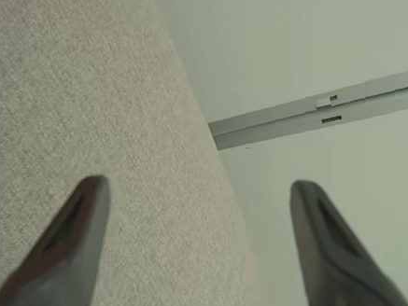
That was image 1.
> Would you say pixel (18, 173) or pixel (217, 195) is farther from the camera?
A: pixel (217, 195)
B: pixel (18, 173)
A
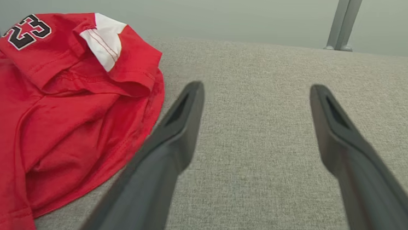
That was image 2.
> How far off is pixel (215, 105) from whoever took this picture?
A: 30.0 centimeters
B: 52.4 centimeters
A
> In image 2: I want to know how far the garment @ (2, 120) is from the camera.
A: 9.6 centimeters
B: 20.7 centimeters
B
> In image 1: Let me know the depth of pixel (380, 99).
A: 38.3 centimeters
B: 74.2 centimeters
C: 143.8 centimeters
B
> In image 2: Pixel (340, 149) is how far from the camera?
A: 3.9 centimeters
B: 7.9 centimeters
B
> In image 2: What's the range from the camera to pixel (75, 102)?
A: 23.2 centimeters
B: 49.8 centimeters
A
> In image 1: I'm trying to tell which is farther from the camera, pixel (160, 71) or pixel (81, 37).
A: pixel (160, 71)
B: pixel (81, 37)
A
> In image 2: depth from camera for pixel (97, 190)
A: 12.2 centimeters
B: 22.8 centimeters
B
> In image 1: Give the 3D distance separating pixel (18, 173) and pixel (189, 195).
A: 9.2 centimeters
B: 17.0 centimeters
B
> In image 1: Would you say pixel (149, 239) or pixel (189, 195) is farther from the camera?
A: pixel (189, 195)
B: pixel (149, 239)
A
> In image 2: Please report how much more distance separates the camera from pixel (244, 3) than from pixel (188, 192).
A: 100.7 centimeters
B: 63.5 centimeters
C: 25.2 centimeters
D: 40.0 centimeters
D
